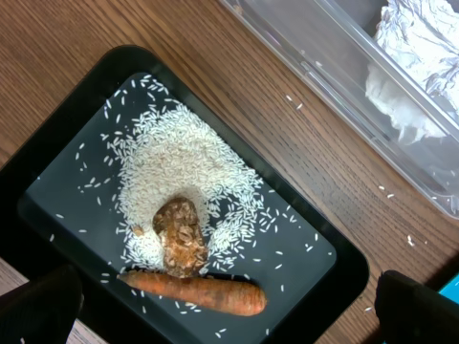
In the wrist camera image, the vertical offset of the carrot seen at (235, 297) from the gripper's pointing line is 13 centimetres down.
The black tray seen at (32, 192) lies to the gripper's left.
The forward distance from the fingertips along the tool axis to the carrot is 12 centimetres.
The axial distance from the jaws to the black tray is 16 centimetres.
